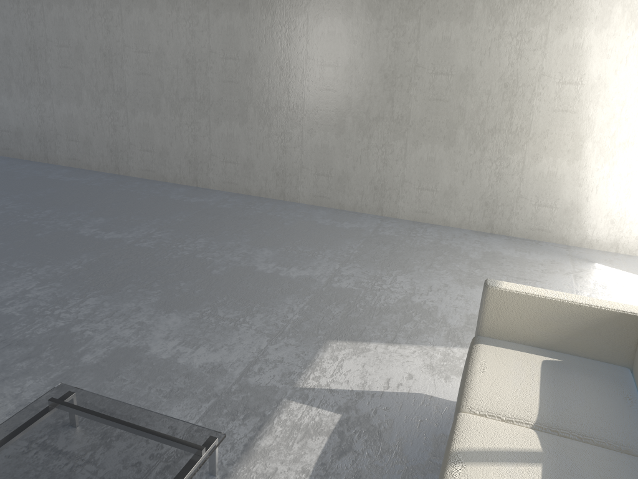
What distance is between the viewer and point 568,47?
4260 millimetres

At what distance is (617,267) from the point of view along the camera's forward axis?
426 centimetres

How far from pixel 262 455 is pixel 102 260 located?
2.23 m

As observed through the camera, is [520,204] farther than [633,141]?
Yes

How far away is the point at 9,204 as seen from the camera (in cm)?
488

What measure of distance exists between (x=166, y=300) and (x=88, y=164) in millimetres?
3603

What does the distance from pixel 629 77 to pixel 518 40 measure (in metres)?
0.87

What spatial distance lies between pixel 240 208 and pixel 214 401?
2941 millimetres

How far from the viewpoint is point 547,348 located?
2.26 m

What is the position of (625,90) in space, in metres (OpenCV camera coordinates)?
(2.34, -1.13, 4.21)

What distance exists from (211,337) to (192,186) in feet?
10.5

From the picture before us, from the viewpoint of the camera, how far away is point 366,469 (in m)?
2.07

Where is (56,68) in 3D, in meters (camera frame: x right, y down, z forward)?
(-2.85, -1.85, 6.00)

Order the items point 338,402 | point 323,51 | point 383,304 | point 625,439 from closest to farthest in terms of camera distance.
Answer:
point 625,439 → point 338,402 → point 383,304 → point 323,51

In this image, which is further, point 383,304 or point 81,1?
point 81,1

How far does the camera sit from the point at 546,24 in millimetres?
4264

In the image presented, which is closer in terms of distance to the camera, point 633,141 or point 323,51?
point 633,141

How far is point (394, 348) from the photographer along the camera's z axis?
2.91 meters

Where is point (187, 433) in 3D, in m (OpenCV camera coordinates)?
(-0.46, 0.67, 1.92)

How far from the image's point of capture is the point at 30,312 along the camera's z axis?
10.0 feet

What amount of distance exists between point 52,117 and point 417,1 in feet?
13.8

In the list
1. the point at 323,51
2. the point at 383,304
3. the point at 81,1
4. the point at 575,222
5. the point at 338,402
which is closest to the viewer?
the point at 338,402

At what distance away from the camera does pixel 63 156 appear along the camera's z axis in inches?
249
